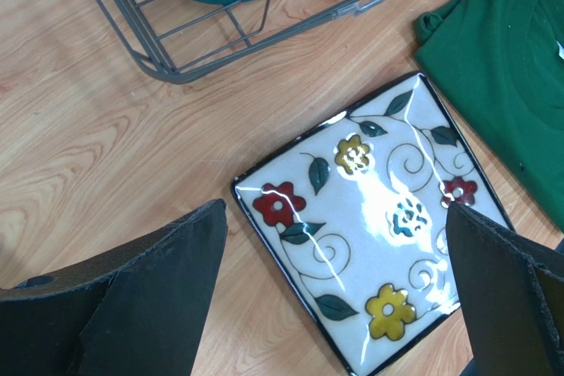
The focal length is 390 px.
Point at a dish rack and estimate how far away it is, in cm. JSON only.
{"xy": [219, 33], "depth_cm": 34.1}
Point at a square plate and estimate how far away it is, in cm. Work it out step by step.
Location: (344, 198)
Edge pixels: (322, 124), (445, 317)
Apparent span = sqrt((445 - 322)^2 + (317 - 124)^2) = 229 px
Real span: about 21.3 cm
Depth = focal length * real span / apparent span = 390 * 21.3 / 229 = 36.3 cm
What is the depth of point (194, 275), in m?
0.12
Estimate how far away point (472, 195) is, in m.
0.38
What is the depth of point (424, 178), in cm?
37.5
